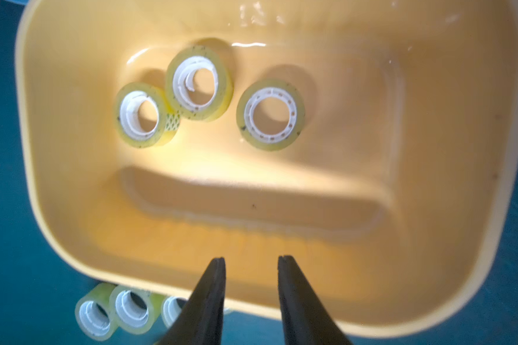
the move, not forward, that aims the claw at the yellow box at pixel (57, 213)? Round it.
Answer:
Depth aside, aligning with the yellow box at pixel (57, 213) needs a move of 5 inches to the left and 0 inches up.
